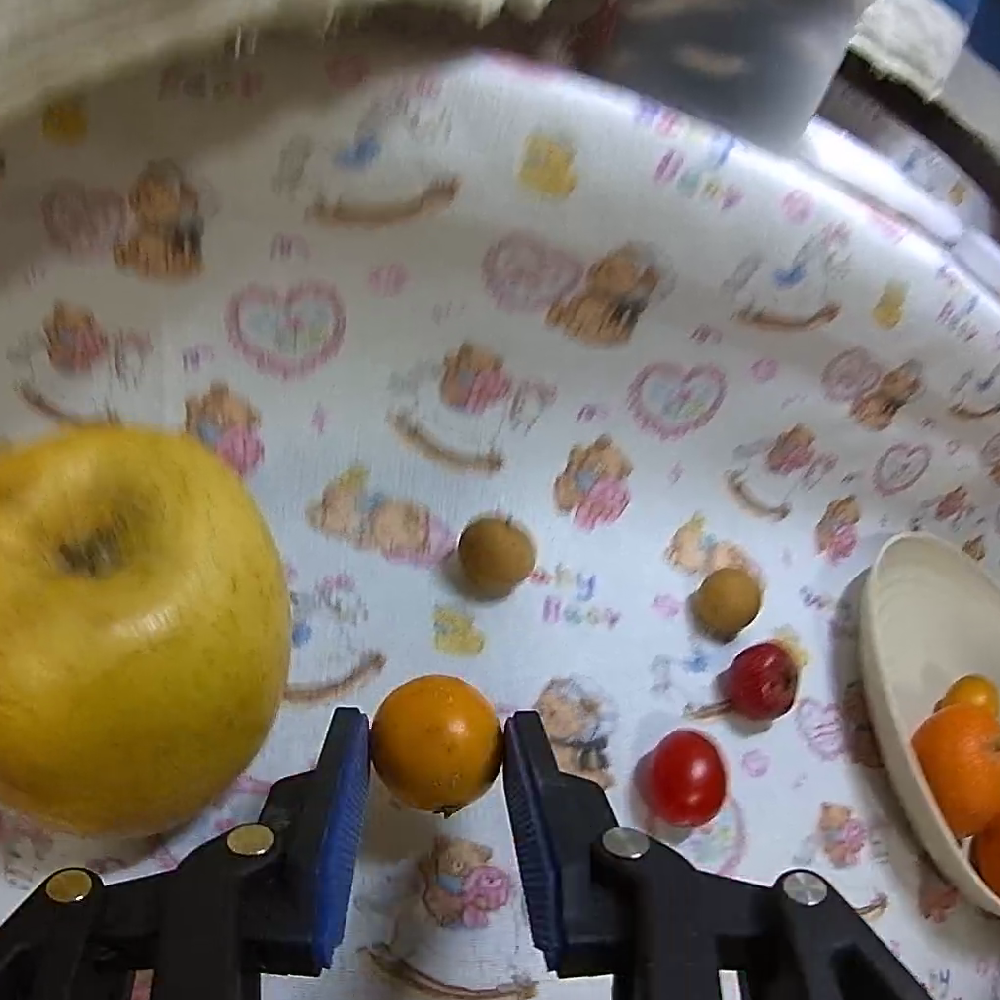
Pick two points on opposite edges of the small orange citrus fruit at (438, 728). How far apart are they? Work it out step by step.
Actual span ≈ 2.8 cm
Endpoints: (422, 811), (449, 676)
Span in pixels = √((449 − 422)² + (811 − 676)²) = 138 px
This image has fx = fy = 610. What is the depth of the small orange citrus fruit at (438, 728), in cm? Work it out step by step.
Distance = focal length × actual span ÷ span in pixels = 610 × 2.8 ÷ 138 = 12.4 cm
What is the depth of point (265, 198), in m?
0.14
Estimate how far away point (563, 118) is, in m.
0.12
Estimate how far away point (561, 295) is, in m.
0.17
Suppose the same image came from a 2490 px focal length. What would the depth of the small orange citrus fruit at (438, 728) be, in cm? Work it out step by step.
Distance = focal length × actual span ÷ span in pixels = 2490 × 2.8 ÷ 138 = 50.5 cm
